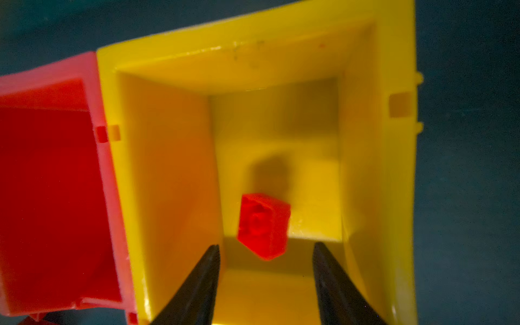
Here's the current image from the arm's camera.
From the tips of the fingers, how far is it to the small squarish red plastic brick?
Approx. 0.027 meters.
